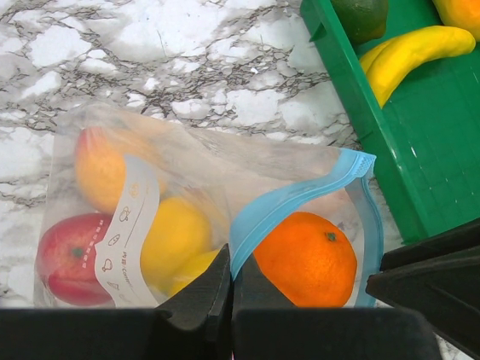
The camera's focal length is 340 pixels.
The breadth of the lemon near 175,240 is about 4 cm.
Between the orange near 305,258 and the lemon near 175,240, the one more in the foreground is the orange.
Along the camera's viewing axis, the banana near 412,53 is 32 cm out.
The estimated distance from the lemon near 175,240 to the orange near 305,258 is 12 cm.
